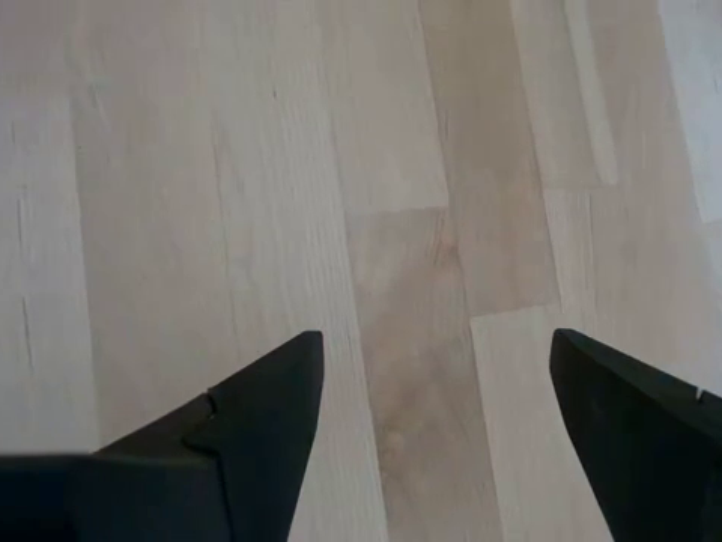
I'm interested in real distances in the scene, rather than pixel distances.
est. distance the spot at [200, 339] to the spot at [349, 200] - 7.7 centimeters
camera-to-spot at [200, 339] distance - 18.0 centimeters
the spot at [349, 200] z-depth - 19.9 centimeters
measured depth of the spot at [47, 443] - 16.6 centimeters
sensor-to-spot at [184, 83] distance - 19.1 centimeters
